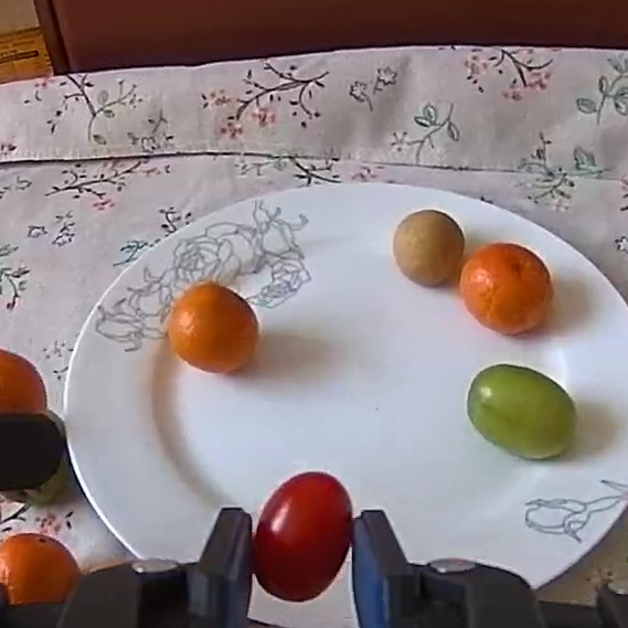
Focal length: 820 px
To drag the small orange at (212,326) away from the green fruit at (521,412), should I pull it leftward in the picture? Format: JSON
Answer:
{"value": "yes"}
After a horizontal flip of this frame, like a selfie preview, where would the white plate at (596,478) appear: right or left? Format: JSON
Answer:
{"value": "left"}
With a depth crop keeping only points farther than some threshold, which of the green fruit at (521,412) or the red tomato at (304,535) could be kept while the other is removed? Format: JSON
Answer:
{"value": "the green fruit"}
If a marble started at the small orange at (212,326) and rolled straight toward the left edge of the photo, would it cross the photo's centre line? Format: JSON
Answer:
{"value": "no"}
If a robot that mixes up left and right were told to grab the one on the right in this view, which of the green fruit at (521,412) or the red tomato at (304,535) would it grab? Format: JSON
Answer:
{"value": "the red tomato"}
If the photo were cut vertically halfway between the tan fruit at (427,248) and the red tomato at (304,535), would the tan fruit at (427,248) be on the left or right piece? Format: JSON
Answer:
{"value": "right"}
